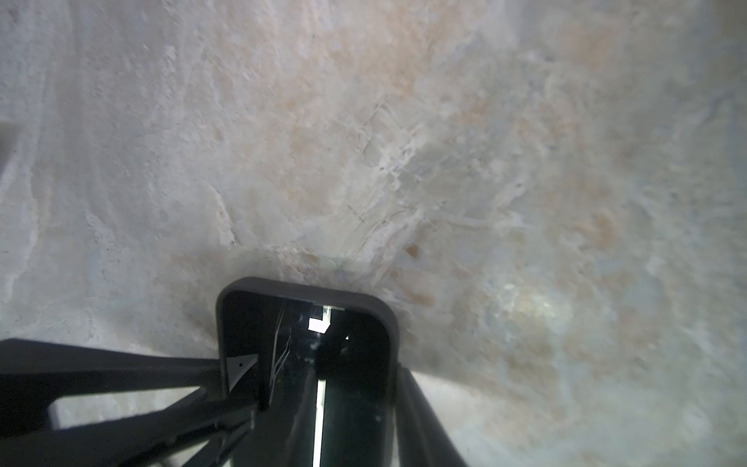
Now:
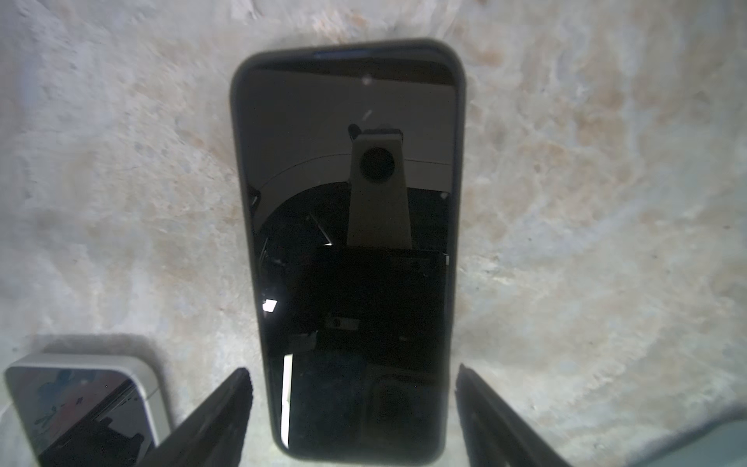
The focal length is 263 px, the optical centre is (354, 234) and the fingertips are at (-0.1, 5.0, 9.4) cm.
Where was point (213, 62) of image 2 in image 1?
[207, 271]
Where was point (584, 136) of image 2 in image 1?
[516, 375]
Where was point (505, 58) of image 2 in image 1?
[436, 301]
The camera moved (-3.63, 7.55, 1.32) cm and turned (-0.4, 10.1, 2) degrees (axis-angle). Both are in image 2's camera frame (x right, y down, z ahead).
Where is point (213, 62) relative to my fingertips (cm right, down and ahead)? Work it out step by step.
In image 1: (207, 271)
Lens distortion: small
Without the rotation = (207, 271) rotated by (0.4, -10.1, -2) degrees = (141, 280)
Shift in y = 280 - 62 = 218 px
Pixels from centre = 280 - 234 = 46 px
Depth = (focal length * move down - pixels from centre * move ahead) / shift = (263 * 7.55 - 46 * 1.32) / 218 = (1985.65 - 60.72) / 218 = 1924.93 / 218 = 8.8 cm
Right of the camera ≈ -4.7 cm
Down from the camera ≈ -5.4 cm
Offset = (right, down, depth) - fingertips = (-4.7, -5.4, 8.8) - (-0.1, 5.0, 9.4) = (-4.6, -10.4, -0.6) cm
Would closing now pinch that exact spot? no
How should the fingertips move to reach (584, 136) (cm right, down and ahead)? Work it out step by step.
In image 1: (516, 375)
Lens distortion: small
Without the rotation = (516, 375) rotated by (0.4, -10.1, -2) degrees = (462, 356)
Shift in y = 356 - 136 = 220 px
Pixels from centre = 356 - 234 = 122 px
Depth = (focal length * move down - pixels from centre * move ahead) / shift = (263 * 7.55 - 122 * 1.32) / 220 = (1985.65 - 161.04) / 220 = 1824.61 / 220 = 8.3 cm
Right of the camera ≈ 7.4 cm
Down from the camera ≈ -2.9 cm
Offset = (right, down, depth) - fingertips = (7.4, -2.9, 8.3) - (-0.1, 5.0, 9.4) = (7.5, -7.9, -1.1) cm
Would closing now pinch that exact spot? no
